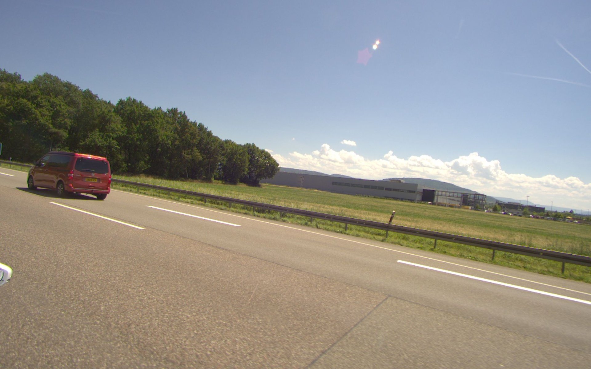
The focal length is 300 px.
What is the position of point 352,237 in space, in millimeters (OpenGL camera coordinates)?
(2341, -1809, -12791)

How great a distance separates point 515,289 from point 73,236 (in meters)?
9.73

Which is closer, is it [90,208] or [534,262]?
[90,208]

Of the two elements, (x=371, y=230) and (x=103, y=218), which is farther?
(x=371, y=230)

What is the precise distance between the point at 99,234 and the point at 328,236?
7687 mm

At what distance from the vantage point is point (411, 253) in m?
10.4

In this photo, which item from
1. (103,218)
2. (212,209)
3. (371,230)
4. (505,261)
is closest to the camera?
(103,218)

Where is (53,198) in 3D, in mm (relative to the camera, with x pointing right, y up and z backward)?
(-10326, -232, -12891)

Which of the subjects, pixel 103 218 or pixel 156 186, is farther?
pixel 156 186

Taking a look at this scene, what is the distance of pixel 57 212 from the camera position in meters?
9.45

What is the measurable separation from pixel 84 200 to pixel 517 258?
18784mm

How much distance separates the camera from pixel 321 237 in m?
11.5

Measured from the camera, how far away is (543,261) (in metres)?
12.5

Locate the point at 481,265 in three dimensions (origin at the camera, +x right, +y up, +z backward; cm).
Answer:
(596, -225, -981)

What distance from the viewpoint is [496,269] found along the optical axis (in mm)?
9404

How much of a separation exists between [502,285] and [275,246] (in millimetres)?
5511

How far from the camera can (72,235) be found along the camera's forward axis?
653cm

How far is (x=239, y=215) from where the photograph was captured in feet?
53.1

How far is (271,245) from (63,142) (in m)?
86.8

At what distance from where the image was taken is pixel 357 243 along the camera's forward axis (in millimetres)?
11065

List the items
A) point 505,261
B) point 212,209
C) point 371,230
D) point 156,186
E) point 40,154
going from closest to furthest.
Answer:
point 505,261 < point 371,230 < point 212,209 < point 156,186 < point 40,154

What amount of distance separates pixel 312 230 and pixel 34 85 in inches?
3380

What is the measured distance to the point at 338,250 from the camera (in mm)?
8941
